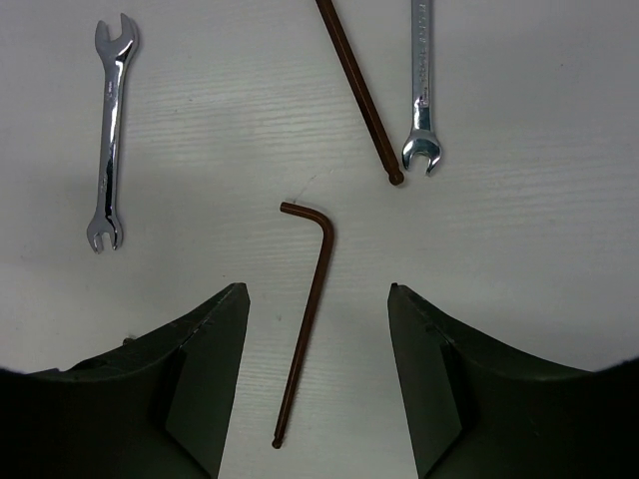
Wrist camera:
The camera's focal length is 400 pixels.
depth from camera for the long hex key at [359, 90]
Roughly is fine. 0.21 m or so.
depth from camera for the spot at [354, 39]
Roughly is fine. 0.21 m or so.
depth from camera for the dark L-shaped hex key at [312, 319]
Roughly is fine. 0.22 m or so.
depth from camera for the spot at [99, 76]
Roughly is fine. 0.25 m or so.
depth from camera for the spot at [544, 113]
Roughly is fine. 0.19 m or so.
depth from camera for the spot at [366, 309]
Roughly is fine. 0.22 m or so.
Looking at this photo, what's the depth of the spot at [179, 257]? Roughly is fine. Maybe 0.24 m.
